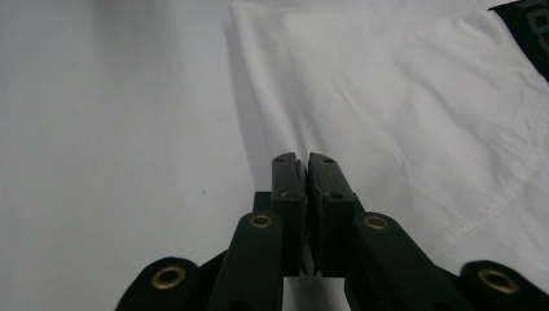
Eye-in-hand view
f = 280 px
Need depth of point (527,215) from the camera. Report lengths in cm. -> ~12.2 cm
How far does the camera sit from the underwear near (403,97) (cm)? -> ~15.4 cm
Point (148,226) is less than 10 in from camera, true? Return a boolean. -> true
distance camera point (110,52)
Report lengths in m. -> ~0.171 m
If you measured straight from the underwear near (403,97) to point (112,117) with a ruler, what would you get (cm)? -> ~15.8 cm
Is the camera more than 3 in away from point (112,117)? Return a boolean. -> true
